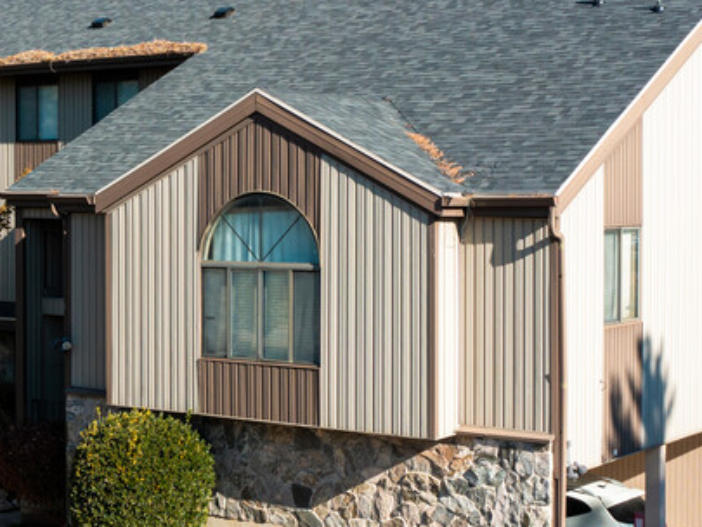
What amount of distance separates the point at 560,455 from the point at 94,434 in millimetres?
5994

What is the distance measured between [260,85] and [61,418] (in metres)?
6.77

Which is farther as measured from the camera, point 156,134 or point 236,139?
point 156,134

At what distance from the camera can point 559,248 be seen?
15.3 m

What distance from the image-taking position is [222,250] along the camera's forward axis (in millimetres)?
16905

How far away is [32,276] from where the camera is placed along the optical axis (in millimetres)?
23223

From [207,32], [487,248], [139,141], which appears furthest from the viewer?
[207,32]

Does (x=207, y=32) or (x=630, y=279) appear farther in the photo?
(x=207, y=32)

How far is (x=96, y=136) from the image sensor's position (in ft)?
68.8

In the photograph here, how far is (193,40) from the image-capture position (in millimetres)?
24632

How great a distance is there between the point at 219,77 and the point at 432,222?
799cm

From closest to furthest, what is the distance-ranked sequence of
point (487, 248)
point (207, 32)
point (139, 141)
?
1. point (487, 248)
2. point (139, 141)
3. point (207, 32)

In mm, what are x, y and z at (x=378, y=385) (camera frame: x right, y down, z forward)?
(305, 1454, 15772)

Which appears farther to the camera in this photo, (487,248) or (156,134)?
(156,134)

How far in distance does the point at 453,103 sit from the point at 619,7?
3240 mm

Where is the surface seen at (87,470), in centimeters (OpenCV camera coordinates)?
(-345, 274, 1686)

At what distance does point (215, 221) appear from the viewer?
16.9 meters

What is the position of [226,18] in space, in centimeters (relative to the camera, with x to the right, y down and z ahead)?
(-242, -475, 2521)

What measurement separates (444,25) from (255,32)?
13.7ft

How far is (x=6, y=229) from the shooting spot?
23647 mm

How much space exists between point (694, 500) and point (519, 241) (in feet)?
32.1

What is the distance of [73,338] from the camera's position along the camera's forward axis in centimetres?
1855

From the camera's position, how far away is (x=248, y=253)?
16.7 m
